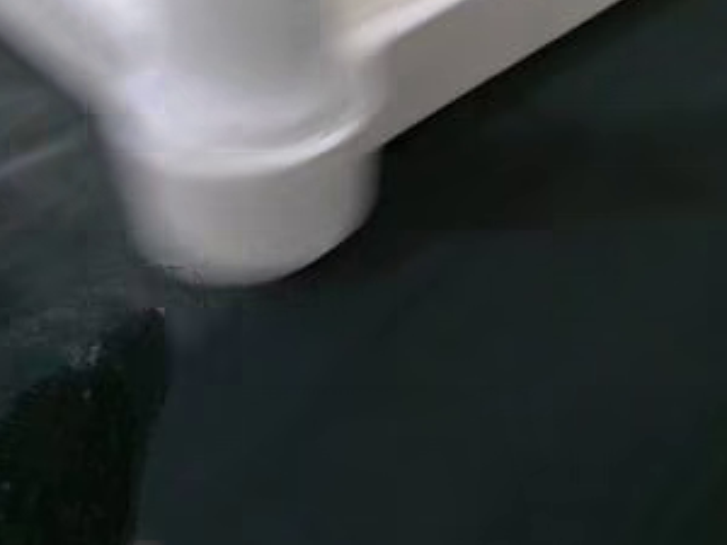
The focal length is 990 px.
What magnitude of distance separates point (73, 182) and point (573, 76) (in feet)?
0.476

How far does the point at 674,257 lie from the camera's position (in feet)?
0.812

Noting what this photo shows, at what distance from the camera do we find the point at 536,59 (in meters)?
0.291

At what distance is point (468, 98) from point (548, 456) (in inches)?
4.42

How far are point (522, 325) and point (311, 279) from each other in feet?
0.169

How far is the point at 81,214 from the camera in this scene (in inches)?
10.05

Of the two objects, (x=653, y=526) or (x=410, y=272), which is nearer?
(x=653, y=526)

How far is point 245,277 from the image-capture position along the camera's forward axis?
0.237 meters

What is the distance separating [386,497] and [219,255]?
6.8 cm

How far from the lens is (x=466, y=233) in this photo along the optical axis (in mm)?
250

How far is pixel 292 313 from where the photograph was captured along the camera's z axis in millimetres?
234

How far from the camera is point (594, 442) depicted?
21.3 centimetres

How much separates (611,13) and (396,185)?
0.105 meters

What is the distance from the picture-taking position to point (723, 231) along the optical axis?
0.253m

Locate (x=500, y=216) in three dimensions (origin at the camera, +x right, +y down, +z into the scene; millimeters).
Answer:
(36, -15, 254)

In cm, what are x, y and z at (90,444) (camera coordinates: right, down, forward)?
(-2.2, 1.4, 8.2)

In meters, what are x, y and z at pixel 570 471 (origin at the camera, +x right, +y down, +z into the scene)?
(0.044, 0.041, 0.209)

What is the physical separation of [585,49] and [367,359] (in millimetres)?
130

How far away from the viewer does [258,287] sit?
0.783 feet
